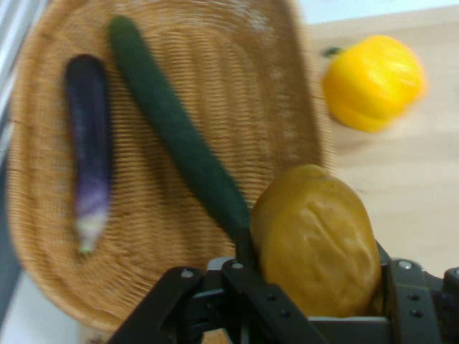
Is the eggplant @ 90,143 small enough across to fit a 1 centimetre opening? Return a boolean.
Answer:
false
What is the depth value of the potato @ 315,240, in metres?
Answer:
about 0.139 metres
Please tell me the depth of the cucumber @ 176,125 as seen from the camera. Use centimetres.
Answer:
about 37.8 centimetres
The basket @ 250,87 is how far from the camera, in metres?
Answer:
about 0.435 metres
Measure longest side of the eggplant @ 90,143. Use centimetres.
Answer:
about 18.6 centimetres
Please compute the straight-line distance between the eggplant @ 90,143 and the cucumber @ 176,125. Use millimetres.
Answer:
about 90 millimetres
